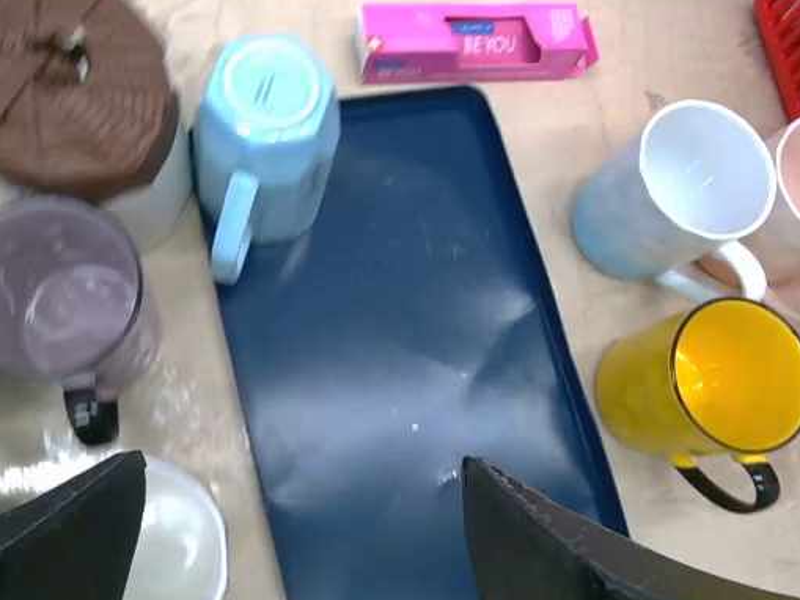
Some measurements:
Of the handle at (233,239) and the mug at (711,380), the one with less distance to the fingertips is the handle.
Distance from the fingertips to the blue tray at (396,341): 25.6 centimeters.
